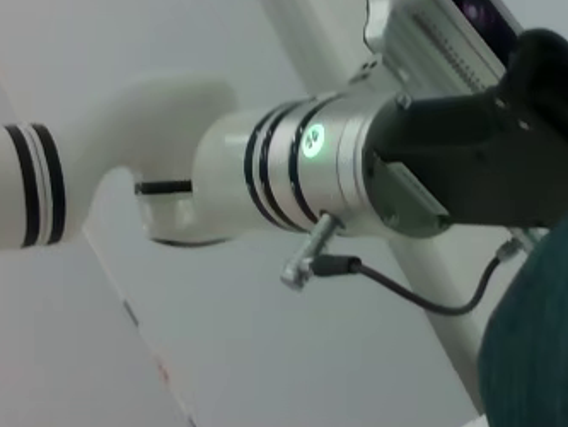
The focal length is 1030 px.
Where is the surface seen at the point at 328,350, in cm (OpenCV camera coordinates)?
(5.5, 17.1, 128.2)

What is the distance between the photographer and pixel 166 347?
1292 millimetres

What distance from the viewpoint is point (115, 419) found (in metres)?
1.29

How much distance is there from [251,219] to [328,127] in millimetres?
68

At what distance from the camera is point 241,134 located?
432mm

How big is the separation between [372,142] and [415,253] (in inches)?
37.05

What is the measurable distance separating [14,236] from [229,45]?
2.908 ft

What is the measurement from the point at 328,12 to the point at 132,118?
767mm

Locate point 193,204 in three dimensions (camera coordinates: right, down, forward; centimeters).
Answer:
(-4.0, -0.4, 46.2)

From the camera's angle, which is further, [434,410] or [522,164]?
[434,410]

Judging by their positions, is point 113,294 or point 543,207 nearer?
point 543,207

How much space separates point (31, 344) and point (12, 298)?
0.203 ft

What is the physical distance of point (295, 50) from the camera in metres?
1.32

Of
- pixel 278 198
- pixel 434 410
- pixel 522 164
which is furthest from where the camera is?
pixel 434 410

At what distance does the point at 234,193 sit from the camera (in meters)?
0.43

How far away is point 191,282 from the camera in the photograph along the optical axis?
1.30 m

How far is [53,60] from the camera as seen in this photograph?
1.34 metres

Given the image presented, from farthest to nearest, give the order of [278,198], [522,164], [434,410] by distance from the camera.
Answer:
[434,410] → [278,198] → [522,164]

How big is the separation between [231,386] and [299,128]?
3.027 ft

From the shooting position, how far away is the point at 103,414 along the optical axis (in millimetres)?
1287

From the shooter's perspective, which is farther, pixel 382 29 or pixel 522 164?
pixel 382 29

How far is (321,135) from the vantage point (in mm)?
388

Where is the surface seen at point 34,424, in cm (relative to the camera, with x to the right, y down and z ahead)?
(-30.0, 25.6, 128.5)
